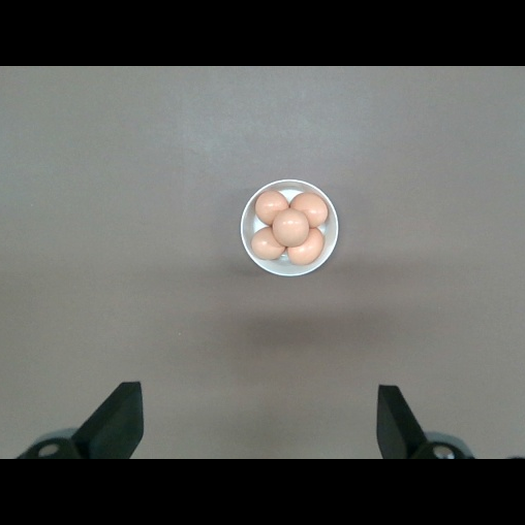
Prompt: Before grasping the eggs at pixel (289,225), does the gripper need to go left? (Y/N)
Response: N.

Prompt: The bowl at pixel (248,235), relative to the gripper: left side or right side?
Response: The bowl at pixel (248,235)? left.

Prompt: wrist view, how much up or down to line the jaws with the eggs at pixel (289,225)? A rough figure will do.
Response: 5 centimetres up relative to the gripper axis.

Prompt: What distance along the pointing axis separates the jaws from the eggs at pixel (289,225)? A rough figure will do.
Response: Still 32 centimetres.

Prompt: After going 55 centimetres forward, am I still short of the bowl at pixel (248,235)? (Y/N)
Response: N.

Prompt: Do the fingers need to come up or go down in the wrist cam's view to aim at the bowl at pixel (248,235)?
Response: That's a move up.

